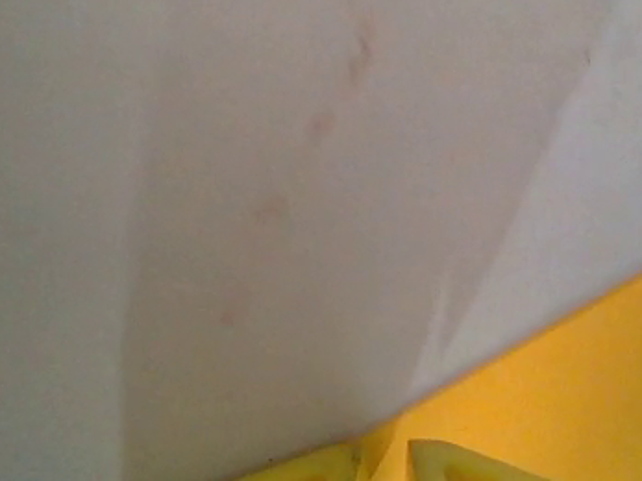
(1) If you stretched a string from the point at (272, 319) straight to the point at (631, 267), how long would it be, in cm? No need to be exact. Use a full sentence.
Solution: As the crow flies, the point at (272, 319) to the point at (631, 267) is 8 centimetres.
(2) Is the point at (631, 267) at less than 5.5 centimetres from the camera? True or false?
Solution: False
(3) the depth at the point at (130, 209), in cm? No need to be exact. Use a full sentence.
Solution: The camera sees the point at (130, 209) at a depth of 7 centimetres.
